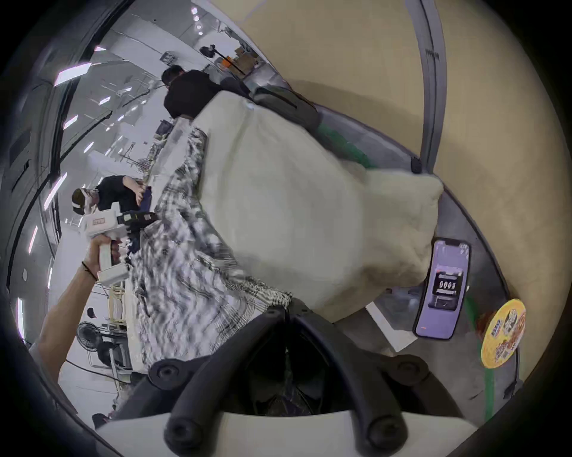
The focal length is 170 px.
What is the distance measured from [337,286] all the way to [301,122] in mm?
941

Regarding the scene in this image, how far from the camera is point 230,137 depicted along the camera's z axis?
14.47 inches

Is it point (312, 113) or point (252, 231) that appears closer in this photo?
point (252, 231)

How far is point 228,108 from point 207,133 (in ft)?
0.400

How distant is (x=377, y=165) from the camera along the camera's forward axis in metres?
0.641

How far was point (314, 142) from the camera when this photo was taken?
0.195 m

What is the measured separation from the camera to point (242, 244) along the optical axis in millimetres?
212

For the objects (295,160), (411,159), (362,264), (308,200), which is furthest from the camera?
(411,159)

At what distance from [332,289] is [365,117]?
0.739 metres

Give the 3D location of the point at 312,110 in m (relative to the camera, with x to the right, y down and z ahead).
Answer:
(0.148, -0.675, 0.807)

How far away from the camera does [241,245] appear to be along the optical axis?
0.213m

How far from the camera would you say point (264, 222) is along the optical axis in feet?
0.657

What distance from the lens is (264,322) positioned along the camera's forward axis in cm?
8.1

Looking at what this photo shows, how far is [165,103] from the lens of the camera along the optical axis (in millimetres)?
899

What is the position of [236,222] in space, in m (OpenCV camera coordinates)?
(-0.069, -0.008, 0.231)

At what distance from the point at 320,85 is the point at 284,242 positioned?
85.3 cm

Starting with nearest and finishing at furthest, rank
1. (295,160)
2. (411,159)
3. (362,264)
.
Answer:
(362,264)
(295,160)
(411,159)

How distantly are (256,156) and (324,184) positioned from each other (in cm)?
14.8

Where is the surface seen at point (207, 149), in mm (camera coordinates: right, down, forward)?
(-237, -237, 437)

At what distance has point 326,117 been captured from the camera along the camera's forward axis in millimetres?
829

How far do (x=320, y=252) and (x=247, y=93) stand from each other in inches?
62.51

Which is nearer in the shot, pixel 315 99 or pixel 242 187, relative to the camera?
pixel 242 187

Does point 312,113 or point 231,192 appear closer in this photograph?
point 231,192
